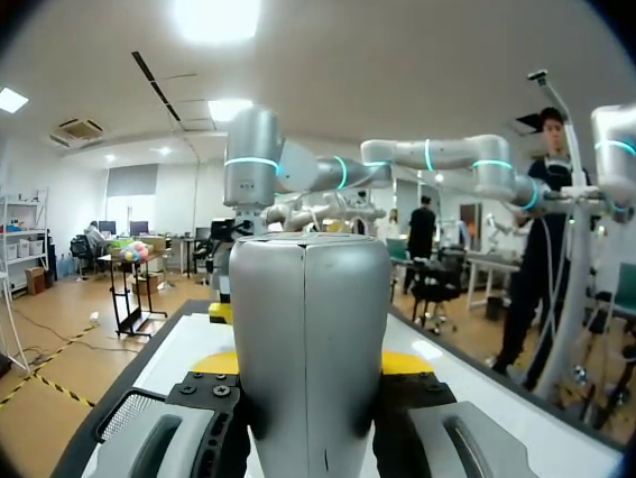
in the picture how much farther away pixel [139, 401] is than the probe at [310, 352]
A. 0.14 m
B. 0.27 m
A. 0.14 m
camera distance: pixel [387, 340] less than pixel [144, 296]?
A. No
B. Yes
B. Yes
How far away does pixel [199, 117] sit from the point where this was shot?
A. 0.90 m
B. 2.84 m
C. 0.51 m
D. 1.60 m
B. 2.84 m
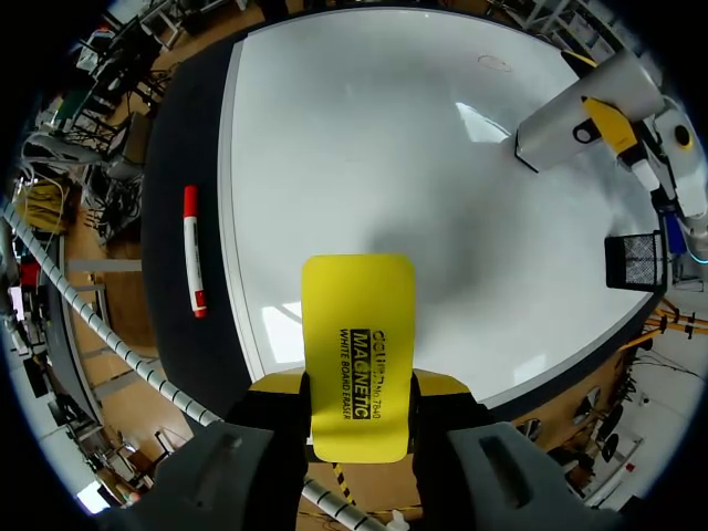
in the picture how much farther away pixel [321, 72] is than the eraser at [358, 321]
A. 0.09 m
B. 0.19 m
A. 0.09 m
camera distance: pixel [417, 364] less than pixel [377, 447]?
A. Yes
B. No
B. No
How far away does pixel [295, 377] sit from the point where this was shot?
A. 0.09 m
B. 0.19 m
A. 0.09 m
